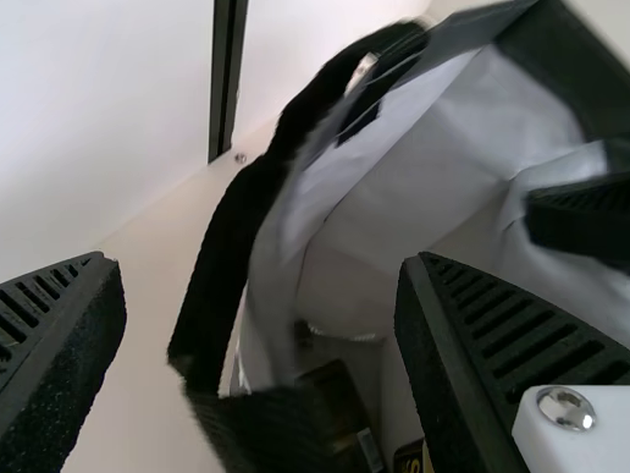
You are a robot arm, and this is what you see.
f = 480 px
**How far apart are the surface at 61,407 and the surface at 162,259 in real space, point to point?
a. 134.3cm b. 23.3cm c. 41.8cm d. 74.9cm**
c.

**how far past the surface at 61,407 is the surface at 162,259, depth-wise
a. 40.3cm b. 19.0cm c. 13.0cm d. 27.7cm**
a.

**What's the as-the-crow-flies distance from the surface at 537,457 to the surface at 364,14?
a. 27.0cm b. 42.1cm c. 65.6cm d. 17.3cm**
c.

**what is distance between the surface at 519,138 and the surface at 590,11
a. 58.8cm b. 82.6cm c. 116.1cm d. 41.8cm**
a.

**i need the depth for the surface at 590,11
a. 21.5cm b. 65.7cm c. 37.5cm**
b.

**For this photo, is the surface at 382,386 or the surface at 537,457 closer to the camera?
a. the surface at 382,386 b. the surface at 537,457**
b.

